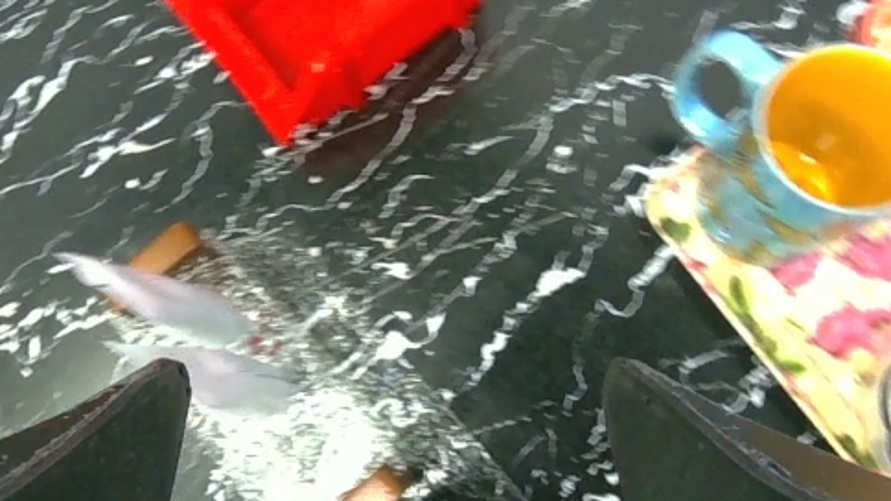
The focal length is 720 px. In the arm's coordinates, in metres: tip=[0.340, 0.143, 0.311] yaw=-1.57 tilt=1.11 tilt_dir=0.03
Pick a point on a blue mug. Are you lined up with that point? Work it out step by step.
Blue mug: at (834, 139)
Going straight down, the gripper lands at: (441, 432)
Gap right in the image ≈ 0.217 m
Gap up in the image ≈ 0.149 m
Image right, in the arm's axes = (cos(yaw), sin(yaw)) = (cos(-1.57), sin(-1.57)) = (0.001, -1.000)
Image up, in the arm's axes = (-sin(yaw), cos(yaw)) = (1.000, 0.001)
Move = gap right * image right + gap up * image up = 0.217 * (0.001, -1.000) + 0.149 * (1.000, 0.001) = (0.149, -0.217) m
Goal = tip + move = (0.340, 0.143) + (0.149, -0.217) = (0.489, -0.074) m
Distance to move = sqrt(0.149^2 + (-0.217)^2) = 0.263 m
Lined up (within 0.02 m)? 0.263 >= 0.02, so no
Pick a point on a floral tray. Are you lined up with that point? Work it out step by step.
Floral tray: at (827, 315)
Going straight down, the gripper lands at: (441, 432)
Gap right in the image ≈ 0.232 m
Gap up in the image ≈ 0.064 m
Image right, in the arm's axes = (cos(yaw), sin(yaw)) = (cos(-1.57), sin(-1.57)) = (0.001, -1.000)
Image up, in the arm's axes = (-sin(yaw), cos(yaw)) = (1.000, 0.001)
Move = gap right * image right + gap up * image up = 0.232 * (0.001, -1.000) + 0.064 * (1.000, 0.001) = (0.064, -0.232) m
Goal = tip + move = (0.340, 0.143) + (0.064, -0.232) = (0.404, -0.089) m
Distance to move = sqrt(0.064^2 + (-0.232)^2) = 0.241 m
Lined up (within 0.02 m)? 0.241 >= 0.02, so no
